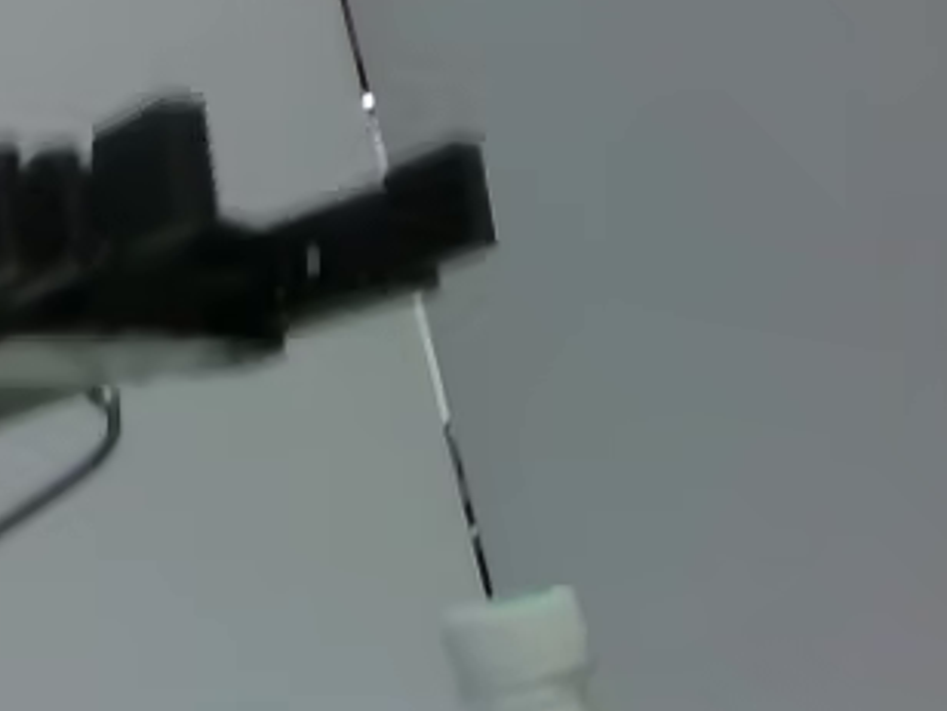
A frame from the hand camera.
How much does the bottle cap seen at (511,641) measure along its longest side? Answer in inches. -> Around 1.2 in
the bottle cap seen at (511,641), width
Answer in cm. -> Around 1.9 cm
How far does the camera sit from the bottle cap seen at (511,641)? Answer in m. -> Around 0.419 m
